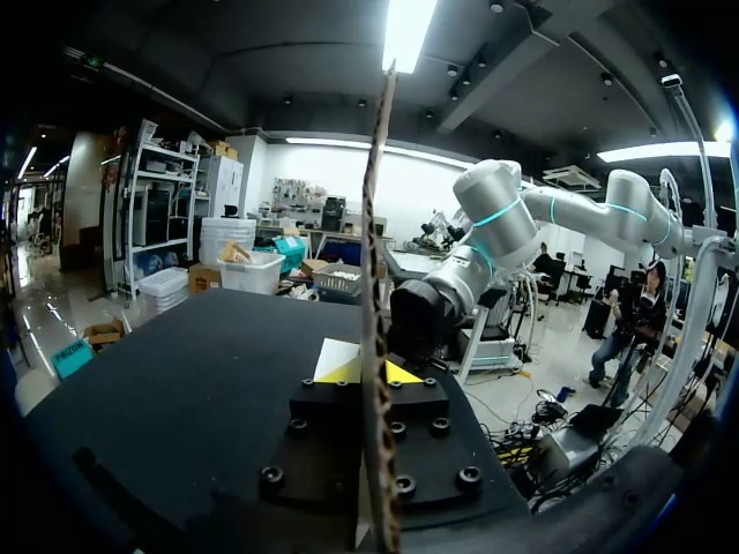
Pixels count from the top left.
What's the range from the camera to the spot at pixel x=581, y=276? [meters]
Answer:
4.68
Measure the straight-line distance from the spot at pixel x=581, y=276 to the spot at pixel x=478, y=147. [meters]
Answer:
4.32
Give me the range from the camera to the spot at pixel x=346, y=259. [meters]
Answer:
4.41
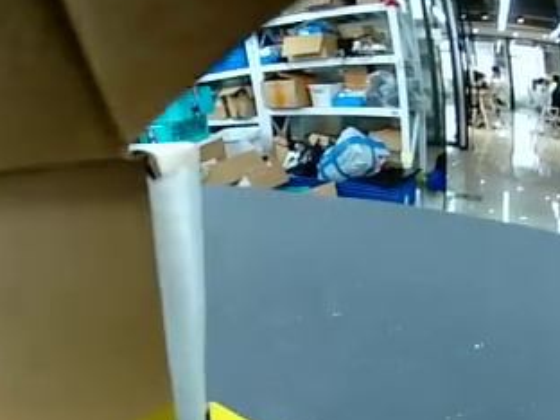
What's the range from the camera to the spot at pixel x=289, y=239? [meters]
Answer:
0.45
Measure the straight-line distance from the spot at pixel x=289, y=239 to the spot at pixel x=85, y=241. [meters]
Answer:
0.37
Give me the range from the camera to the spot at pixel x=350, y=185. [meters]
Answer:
2.36
